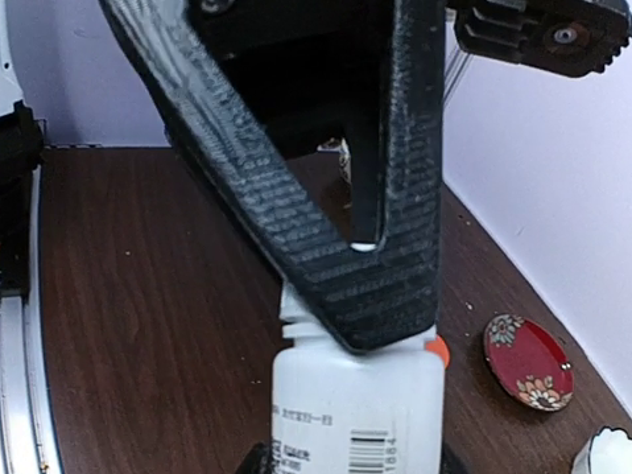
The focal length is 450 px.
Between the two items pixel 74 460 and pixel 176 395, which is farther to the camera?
pixel 176 395

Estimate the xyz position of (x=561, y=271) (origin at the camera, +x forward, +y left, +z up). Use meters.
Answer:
(0.673, -0.410, -0.061)

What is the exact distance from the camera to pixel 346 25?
0.08 m

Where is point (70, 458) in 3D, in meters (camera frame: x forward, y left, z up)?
(0.295, 0.200, -0.179)

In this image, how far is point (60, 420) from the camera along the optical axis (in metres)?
0.31

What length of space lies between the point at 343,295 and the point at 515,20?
98 mm

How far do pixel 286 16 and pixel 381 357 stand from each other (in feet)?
0.20

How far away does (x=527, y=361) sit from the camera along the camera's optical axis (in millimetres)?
546

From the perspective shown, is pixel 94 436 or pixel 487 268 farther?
pixel 487 268

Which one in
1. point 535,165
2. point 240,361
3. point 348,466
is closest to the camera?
point 348,466

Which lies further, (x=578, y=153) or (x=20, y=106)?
(x=578, y=153)

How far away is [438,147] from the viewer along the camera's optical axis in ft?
0.23

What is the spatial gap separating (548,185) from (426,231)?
730mm

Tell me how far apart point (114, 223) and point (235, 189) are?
1.580 feet

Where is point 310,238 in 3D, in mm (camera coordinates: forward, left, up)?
(66, 1, 0)

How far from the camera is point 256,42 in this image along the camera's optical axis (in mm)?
78

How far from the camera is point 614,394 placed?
1.850ft

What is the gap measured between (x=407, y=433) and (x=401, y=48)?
0.06m

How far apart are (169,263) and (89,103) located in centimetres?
29.1

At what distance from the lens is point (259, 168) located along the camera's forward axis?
6.5 centimetres

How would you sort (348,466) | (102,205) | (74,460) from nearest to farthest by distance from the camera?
(348,466) → (74,460) → (102,205)

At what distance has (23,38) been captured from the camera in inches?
18.50

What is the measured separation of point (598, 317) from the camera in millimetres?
614
